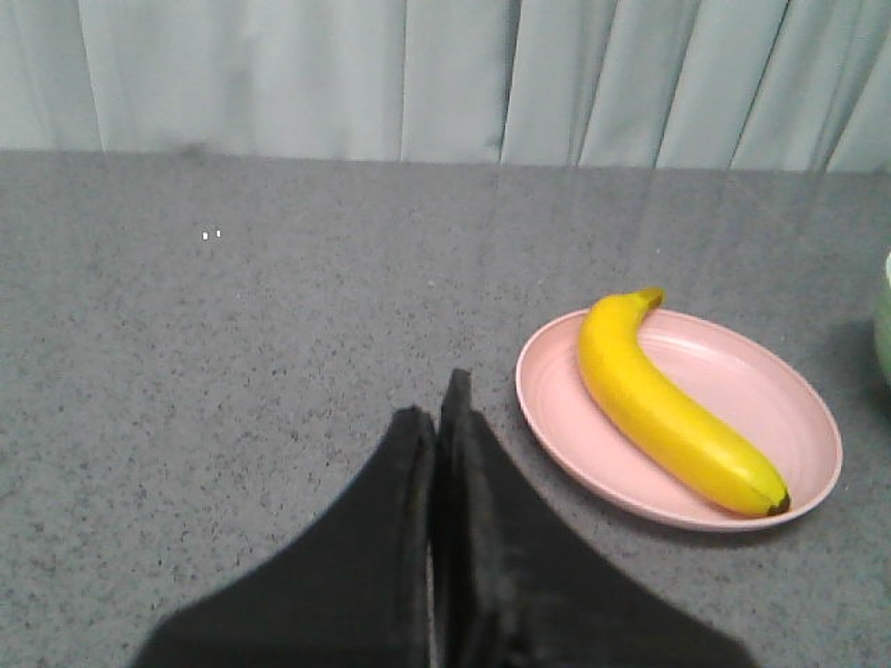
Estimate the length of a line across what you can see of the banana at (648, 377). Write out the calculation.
True span: about 16.6 cm
Edges: (600, 301), (734, 511)
Span in pixels = sqrt((734 - 600)^2 + (511 - 301)^2) = 249 px
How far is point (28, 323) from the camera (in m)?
0.499
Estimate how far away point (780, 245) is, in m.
0.683
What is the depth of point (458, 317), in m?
0.540
